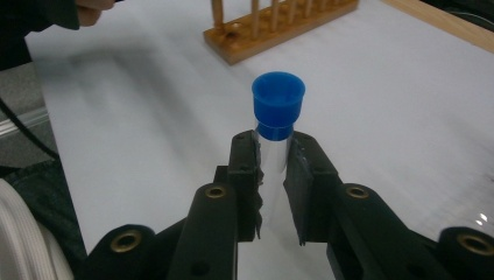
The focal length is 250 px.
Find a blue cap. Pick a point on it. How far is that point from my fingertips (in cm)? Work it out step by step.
Where the fingertips would meet: pixel (266, 154), depth ≈ 11.2 cm
Blue cap: pixel (279, 88), depth ≈ 6.9 cm
Ahead = object depth - fingertip depth = 6.9 - 11.2 = -4.3 cm
Right of the fingertips ≈ 0.0 cm
Down from the fingertips ≈ -2.1 cm
Distance = √(ahead² + right² + down²) = √((-4.3)² + 0.0² + (-2.1)²) = 4.8 cm
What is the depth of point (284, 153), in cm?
8.9
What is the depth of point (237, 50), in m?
0.316
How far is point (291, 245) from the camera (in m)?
0.193
